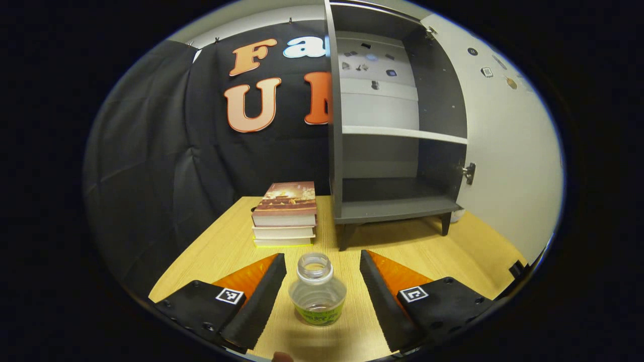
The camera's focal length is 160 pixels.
how far away is pixel (313, 71) from the camera in this shot
[cm] Round it.
61 cm

Now find how far pixel (281, 265) is from pixel (252, 146). [cm] Round it.
78 cm

Find the distance between pixel (240, 156) and the camera. [cm] Round it.
79 cm

